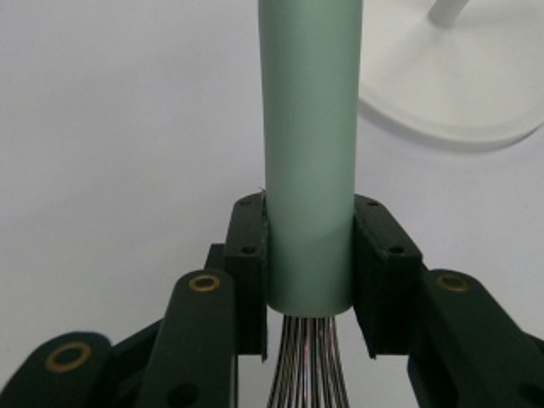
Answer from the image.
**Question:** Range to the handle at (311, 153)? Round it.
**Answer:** About 0.08m

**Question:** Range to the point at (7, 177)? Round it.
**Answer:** About 0.20m

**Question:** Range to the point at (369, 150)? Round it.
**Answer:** About 0.24m

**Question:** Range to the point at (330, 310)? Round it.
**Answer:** About 0.09m

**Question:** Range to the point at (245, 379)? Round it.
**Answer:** About 0.18m

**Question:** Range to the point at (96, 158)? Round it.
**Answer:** About 0.21m

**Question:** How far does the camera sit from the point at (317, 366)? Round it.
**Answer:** About 0.09m

